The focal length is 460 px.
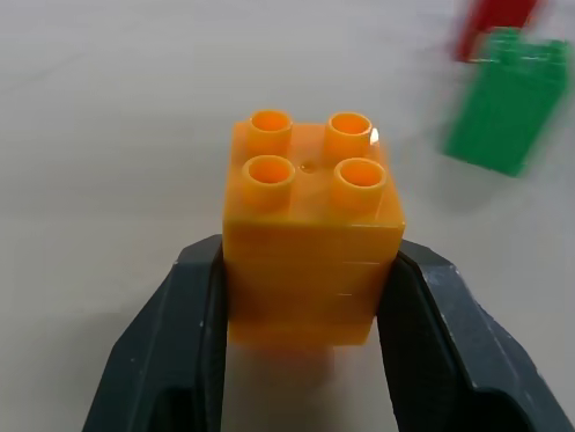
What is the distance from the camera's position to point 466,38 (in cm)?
24.7

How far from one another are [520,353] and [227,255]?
4.9 cm

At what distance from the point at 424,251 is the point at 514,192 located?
0.361ft

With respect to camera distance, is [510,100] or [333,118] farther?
[510,100]

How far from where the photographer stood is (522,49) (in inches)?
6.54

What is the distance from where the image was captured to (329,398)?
95mm

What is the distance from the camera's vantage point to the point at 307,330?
97mm

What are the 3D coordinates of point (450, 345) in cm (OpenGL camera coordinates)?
(2.3, -1.8, -6.4)

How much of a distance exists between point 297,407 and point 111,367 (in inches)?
1.77

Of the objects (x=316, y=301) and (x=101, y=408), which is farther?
(x=316, y=301)

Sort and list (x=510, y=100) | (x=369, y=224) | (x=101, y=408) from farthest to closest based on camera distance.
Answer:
(x=510, y=100), (x=369, y=224), (x=101, y=408)

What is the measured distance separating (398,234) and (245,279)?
0.030 meters

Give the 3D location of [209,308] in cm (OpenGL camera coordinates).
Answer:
(-1.2, -1.5, -7.1)

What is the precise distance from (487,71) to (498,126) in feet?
0.067

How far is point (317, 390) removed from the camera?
9.7 centimetres

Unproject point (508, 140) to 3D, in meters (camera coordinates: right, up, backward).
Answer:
(0.080, 0.027, -0.168)

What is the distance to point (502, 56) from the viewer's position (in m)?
0.161

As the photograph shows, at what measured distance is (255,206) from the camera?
8.0 centimetres

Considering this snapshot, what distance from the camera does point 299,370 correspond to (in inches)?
3.92

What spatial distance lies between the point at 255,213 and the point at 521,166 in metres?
0.131

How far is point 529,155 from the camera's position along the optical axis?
6.68 inches

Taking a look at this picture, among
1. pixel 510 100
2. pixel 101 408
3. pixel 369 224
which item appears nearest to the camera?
pixel 101 408

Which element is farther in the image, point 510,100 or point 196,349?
point 510,100
